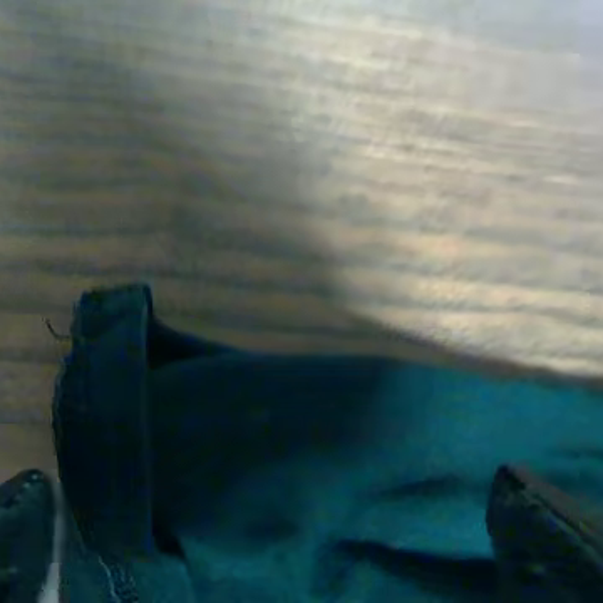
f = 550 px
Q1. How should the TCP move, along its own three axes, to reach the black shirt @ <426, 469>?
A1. right by 45 mm, down by 32 mm and forward by 40 mm

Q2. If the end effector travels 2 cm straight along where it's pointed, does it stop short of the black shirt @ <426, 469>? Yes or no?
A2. yes

